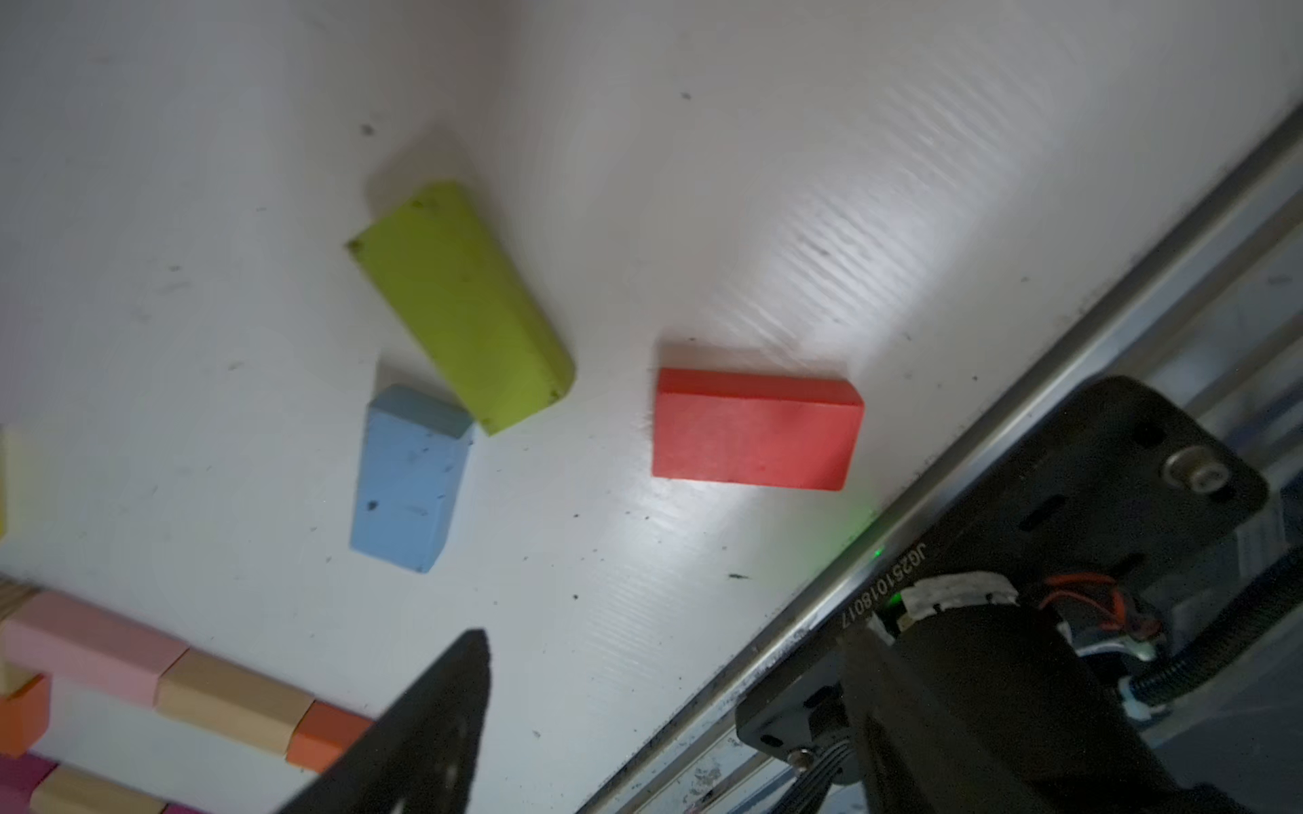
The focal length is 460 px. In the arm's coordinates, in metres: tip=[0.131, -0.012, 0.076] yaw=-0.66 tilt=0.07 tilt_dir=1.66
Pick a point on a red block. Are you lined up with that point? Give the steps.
Red block: at (767, 431)
Going straight down, the gripper lands at: (672, 486)
Gap right in the image ~ 0.029 m
Gap up in the image ~ 0.020 m
Image right, in the arm's axes = (cos(yaw), sin(yaw)) = (cos(-0.66), sin(-0.66)) = (0.790, -0.613)
Image up, in the arm's axes = (-sin(yaw), cos(yaw)) = (0.613, 0.790)
Move = gap right * image right + gap up * image up = 0.029 * (0.790, -0.613) + 0.020 * (0.613, 0.790) = (0.035, -0.002) m
New position = tip + move = (0.131, -0.012) + (0.035, -0.002) = (0.166, -0.014) m
Length of the move = sqrt(0.035**2 + (-0.002)**2) = 0.035 m
Lined up (within 0.02 m)? 0.035 >= 0.02, so no
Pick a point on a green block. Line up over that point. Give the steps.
Green block: at (427, 252)
Going straight down, the gripper lands at: (672, 486)
Gap right in the image ~ -0.065 m
Gap up in the image ~ 0.070 m
Image right, in the arm's axes = (cos(yaw), sin(yaw)) = (cos(-0.66), sin(-0.66)) = (0.790, -0.613)
Image up, in the arm's axes = (-sin(yaw), cos(yaw)) = (0.613, 0.790)
Move = gap right * image right + gap up * image up = -0.065 * (0.790, -0.613) + 0.070 * (0.613, 0.790) = (-0.008, 0.095) m
New position = tip + move = (0.131, -0.012) + (-0.008, 0.095) = (0.123, 0.083) m
Length of the move = sqrt((-0.008)**2 + 0.095**2) = 0.095 m
Lined up to begin with (within 0.02 m)? 0.095 >= 0.02, so no
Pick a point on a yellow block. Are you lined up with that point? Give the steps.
Yellow block: at (214, 696)
Going straight down, the gripper lands at: (672, 486)
Gap right in the image ~ -0.210 m
Gap up in the image ~ -0.117 m
Image right, in the arm's axes = (cos(yaw), sin(yaw)) = (cos(-0.66), sin(-0.66)) = (0.790, -0.613)
Image up, in the arm's axes = (-sin(yaw), cos(yaw)) = (0.613, 0.790)
Move = gap right * image right + gap up * image up = -0.210 * (0.790, -0.613) + (-0.117) * (0.613, 0.790) = (-0.238, 0.036) m
New position = tip + move = (0.131, -0.012) + (-0.238, 0.036) = (-0.107, 0.024) m
Length of the move = sqrt((-0.238)**2 + 0.036**2) = 0.241 m
Lined up (within 0.02 m)? 0.241 >= 0.02, so no
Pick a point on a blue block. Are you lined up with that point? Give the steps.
Blue block: at (418, 431)
Going straight down, the gripper lands at: (672, 486)
Gap right in the image ~ -0.080 m
Gap up in the image ~ 0.019 m
Image right, in the arm's axes = (cos(yaw), sin(yaw)) = (cos(-0.66), sin(-0.66)) = (0.790, -0.613)
Image up, in the arm's axes = (-sin(yaw), cos(yaw)) = (0.613, 0.790)
Move = gap right * image right + gap up * image up = -0.080 * (0.790, -0.613) + 0.019 * (0.613, 0.790) = (-0.052, 0.064) m
New position = tip + move = (0.131, -0.012) + (-0.052, 0.064) = (0.079, 0.052) m
Length of the move = sqrt((-0.052)**2 + 0.064**2) = 0.082 m
Lined up (within 0.02 m)? 0.082 >= 0.02, so no
